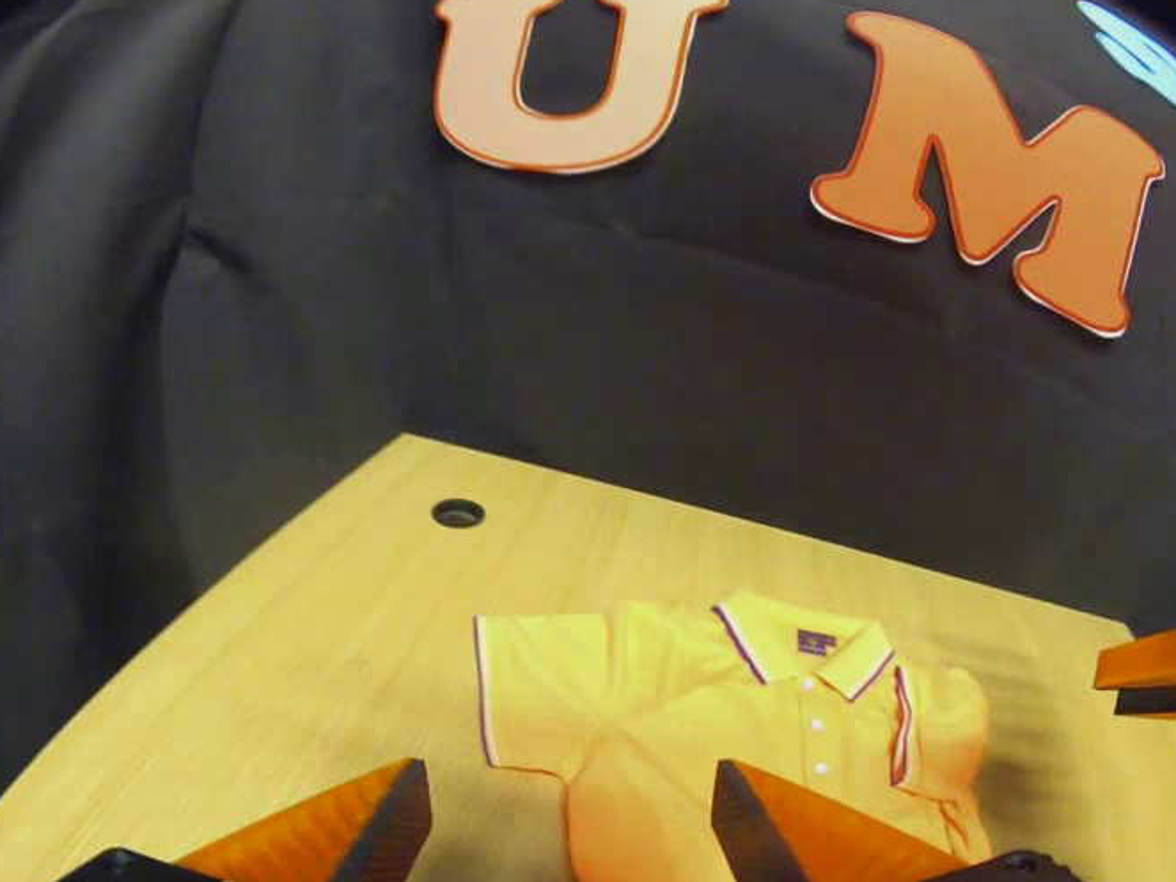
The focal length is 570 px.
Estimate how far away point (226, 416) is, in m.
0.60
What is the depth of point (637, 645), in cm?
47.1
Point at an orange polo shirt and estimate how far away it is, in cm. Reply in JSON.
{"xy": [637, 694], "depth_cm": 42.0}
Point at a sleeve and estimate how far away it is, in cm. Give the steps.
Location: (543, 653)
Edge pixels: (478, 696), (607, 696)
Apparent span = 607 - 478 = 129 px
Actual span ~ 9.8 cm
Depth = focal length * actual span / apparent span = 570 * 9.8 / 129 = 43.3 cm
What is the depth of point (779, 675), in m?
0.45
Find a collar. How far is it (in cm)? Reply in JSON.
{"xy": [795, 641], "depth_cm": 49.3}
